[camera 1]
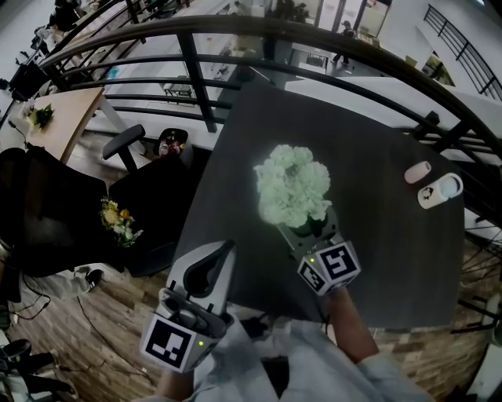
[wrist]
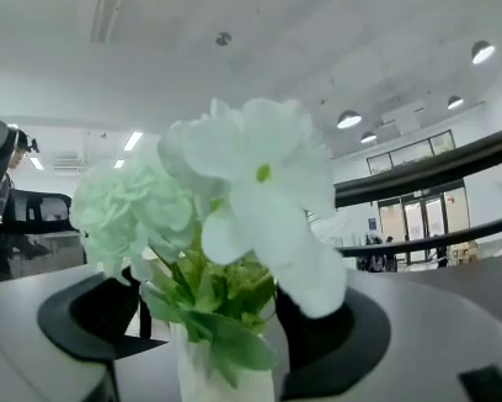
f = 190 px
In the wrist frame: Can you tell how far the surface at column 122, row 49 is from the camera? 1.64 meters
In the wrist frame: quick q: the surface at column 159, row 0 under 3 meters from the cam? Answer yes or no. yes
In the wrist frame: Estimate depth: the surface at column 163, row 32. 1.82 meters
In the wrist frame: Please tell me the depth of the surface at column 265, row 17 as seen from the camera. 2.09 meters
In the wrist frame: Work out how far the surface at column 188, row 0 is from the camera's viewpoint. 1.48 meters
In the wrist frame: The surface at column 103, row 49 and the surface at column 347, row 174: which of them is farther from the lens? the surface at column 347, row 174
